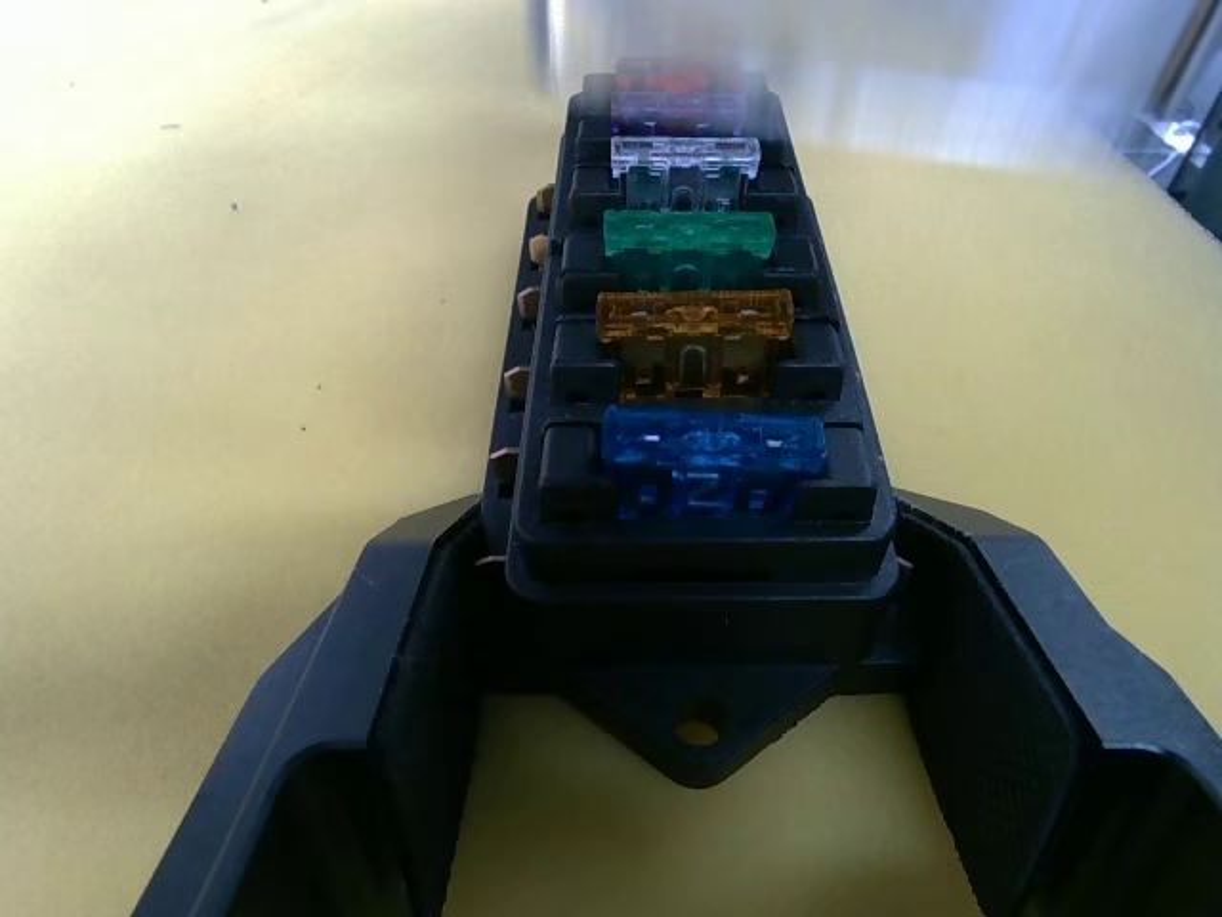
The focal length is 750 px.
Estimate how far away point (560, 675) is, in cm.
7.8
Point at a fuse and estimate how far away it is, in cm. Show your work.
Pixel: (676, 463)
Opposite edges: (604, 461), (825, 461)
Size in pixels = 825 - 604 = 221 px
True size ~ 2.1 cm
Distance from the camera = focal length * true size / size in pixels = 750 * 2.1 / 221 = 7.1 cm
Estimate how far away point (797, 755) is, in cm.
8.5
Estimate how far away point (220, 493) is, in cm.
10.9
